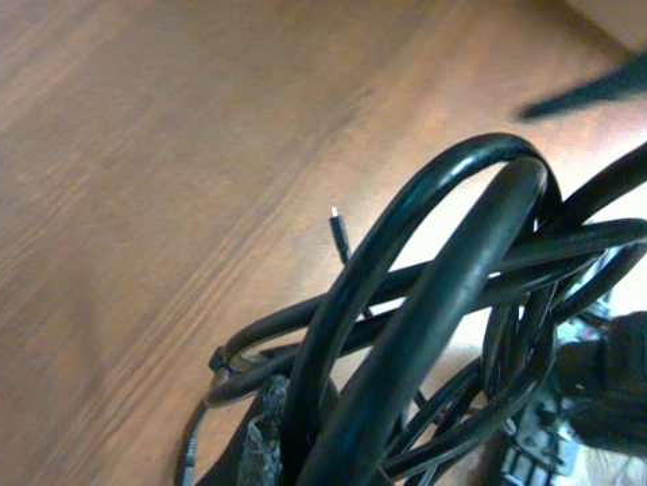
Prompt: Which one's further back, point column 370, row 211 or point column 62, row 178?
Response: point column 370, row 211

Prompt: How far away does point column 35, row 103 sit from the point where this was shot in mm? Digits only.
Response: 435

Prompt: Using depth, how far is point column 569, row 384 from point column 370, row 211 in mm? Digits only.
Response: 270

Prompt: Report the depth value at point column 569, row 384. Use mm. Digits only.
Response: 447

